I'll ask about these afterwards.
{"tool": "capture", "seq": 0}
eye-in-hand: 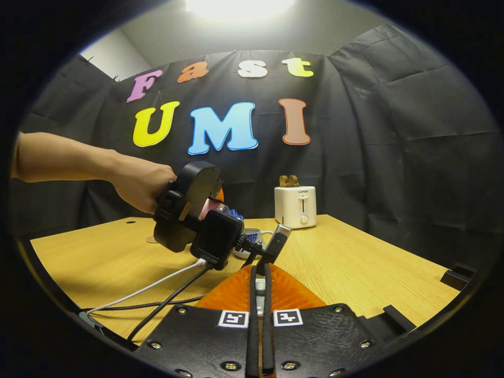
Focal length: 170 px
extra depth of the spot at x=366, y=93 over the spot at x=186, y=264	280 mm.
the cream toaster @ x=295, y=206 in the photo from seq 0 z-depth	537 mm.
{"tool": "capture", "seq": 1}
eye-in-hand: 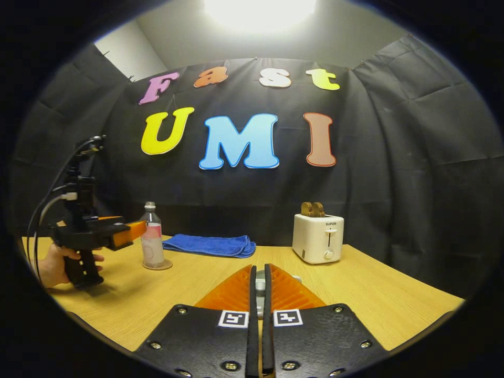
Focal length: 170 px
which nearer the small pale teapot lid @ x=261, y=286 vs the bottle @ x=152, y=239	The small pale teapot lid.
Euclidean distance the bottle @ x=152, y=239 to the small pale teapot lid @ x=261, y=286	346 mm.
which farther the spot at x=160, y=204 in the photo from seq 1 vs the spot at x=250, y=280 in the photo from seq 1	The spot at x=160, y=204 in the photo from seq 1.
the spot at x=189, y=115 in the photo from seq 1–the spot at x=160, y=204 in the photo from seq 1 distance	533 mm.
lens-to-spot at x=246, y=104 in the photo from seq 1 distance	752 mm.
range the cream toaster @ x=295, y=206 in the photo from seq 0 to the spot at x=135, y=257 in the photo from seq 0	503 mm.
